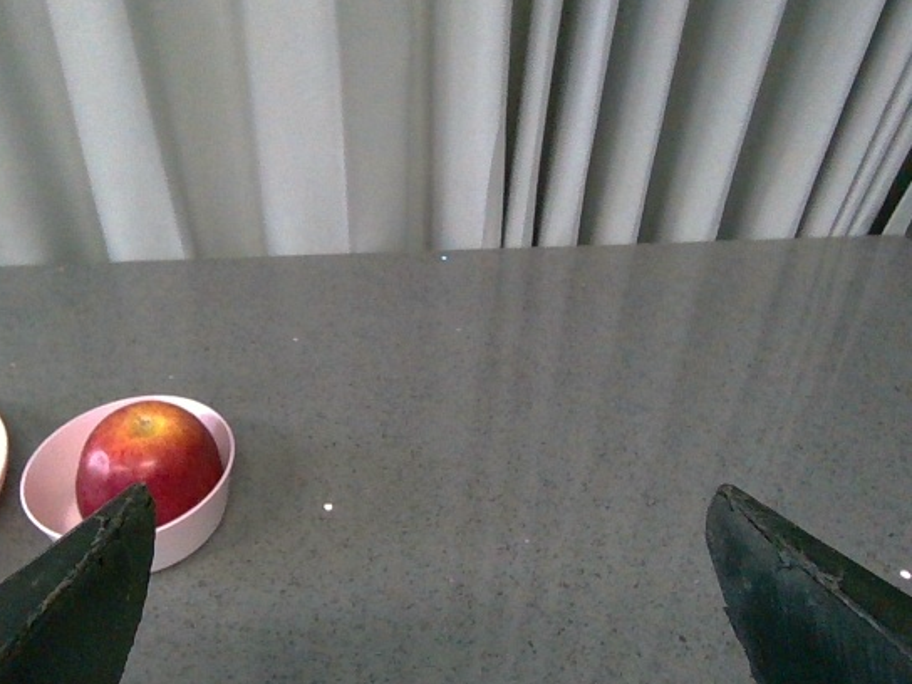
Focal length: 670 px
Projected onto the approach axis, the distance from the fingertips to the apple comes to 20.9 centimetres.
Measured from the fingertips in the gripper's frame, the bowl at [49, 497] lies 19.6 centimetres left, 19.2 centimetres down and 21.2 centimetres forward.
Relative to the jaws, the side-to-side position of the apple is 13.0 centimetres left.
